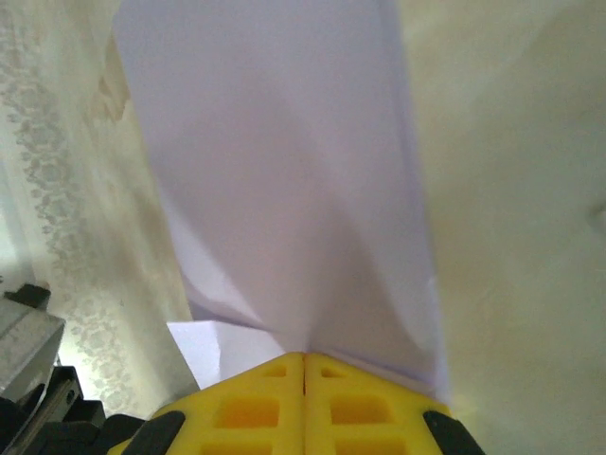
Looking through the camera, the paper located at (285, 181) is about 8 cm away.
Depth-wise, of the surface at (365, 396) and the surface at (109, 121), the nearer is the surface at (365, 396).
Comparing how far the surface at (22, 292) and the surface at (515, 77) are from the camera, the farther is the surface at (22, 292).
Looking at the surface at (33, 378) and the surface at (288, 297), the one further back is the surface at (33, 378).
The range from the camera to the surface at (0, 87) is 33 cm.
A straight line from the paper located at (285, 181) to the surface at (22, 292) would be 9 cm long.
